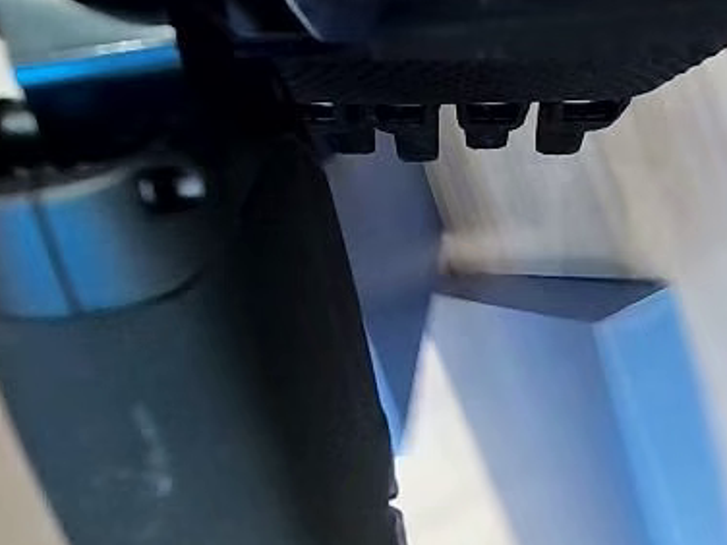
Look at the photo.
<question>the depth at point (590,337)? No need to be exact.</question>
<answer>0.18m</answer>
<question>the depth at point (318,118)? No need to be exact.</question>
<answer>0.10m</answer>
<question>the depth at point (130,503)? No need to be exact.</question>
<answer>0.06m</answer>
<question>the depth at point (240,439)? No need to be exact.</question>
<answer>0.06m</answer>
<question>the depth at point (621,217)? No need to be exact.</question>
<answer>0.19m</answer>
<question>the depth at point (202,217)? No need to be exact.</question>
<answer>0.05m</answer>
